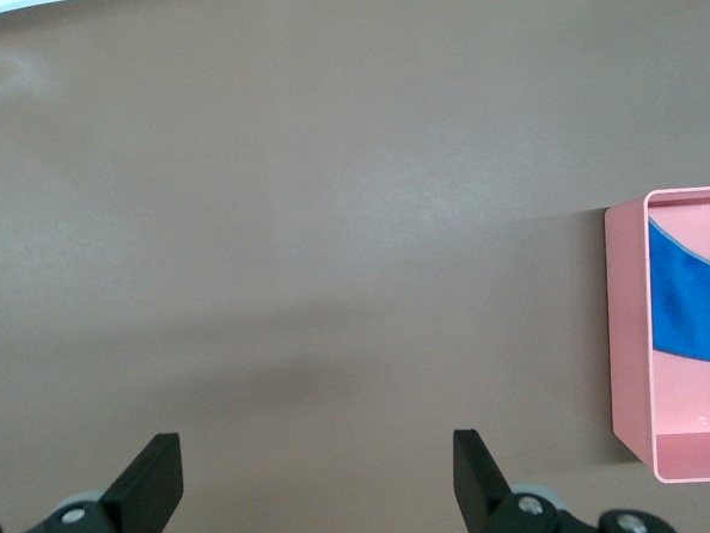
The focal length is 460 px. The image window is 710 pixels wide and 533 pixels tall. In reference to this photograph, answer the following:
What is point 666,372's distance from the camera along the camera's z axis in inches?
23.54

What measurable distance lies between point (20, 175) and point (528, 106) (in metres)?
0.676

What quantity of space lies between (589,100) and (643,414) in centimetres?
38.6

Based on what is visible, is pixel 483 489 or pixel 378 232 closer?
pixel 483 489

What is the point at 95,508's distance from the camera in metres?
0.104

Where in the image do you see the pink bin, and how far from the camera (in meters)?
(630, 339), 0.544 meters

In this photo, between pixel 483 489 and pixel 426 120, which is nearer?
pixel 483 489

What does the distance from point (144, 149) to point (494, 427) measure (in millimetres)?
591

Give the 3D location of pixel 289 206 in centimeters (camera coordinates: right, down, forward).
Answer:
(-8.5, -7.9, 60.5)

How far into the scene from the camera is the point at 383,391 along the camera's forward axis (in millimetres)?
613

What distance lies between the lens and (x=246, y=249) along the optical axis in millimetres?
609

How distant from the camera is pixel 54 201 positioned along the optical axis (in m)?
0.612

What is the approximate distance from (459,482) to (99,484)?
2.175ft

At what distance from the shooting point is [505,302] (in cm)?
60.4

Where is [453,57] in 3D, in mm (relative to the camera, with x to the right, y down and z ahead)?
(126, -266, 590)

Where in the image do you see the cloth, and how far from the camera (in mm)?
(689,304), 585 mm

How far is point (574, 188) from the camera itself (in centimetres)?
59.5

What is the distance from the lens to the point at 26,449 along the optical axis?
62.9cm
